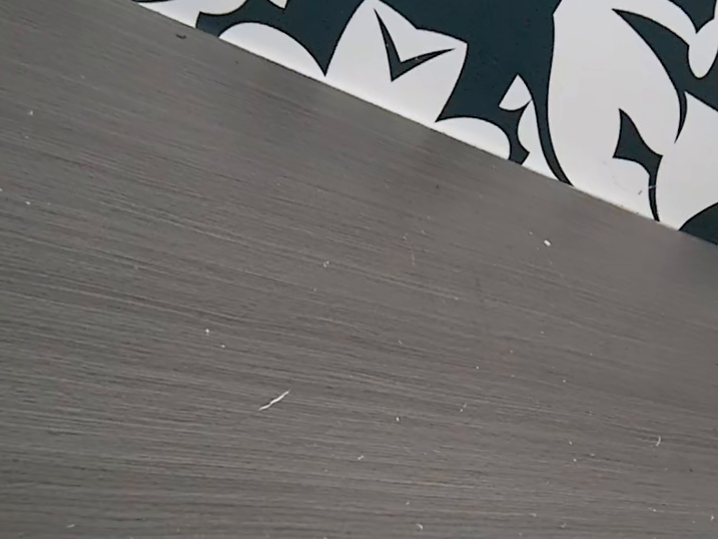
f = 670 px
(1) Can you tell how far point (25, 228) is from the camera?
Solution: 0.415 meters
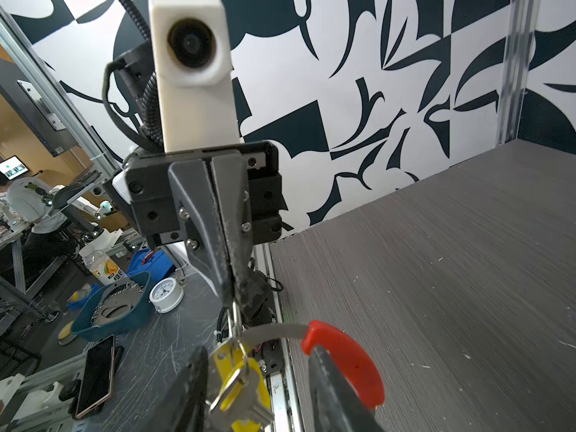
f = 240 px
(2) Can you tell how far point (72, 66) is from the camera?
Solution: 0.479 meters
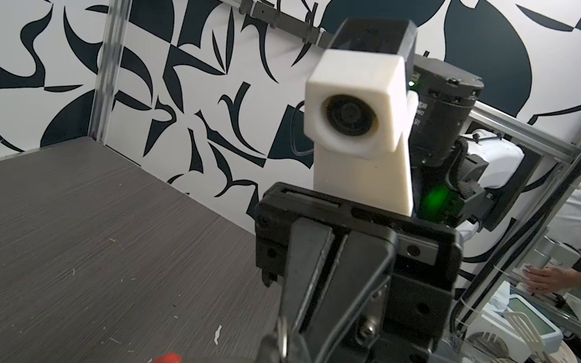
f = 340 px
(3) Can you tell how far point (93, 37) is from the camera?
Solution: 0.782 meters
